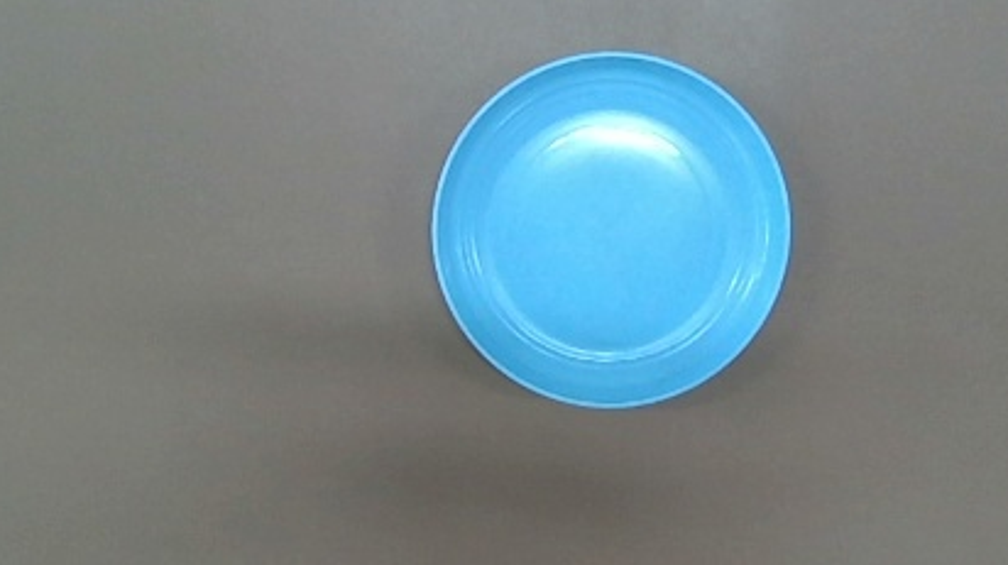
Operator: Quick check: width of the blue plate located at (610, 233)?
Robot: Somewhere near 19.8 centimetres.
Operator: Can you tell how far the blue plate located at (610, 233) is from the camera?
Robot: It's 53.9 centimetres away.
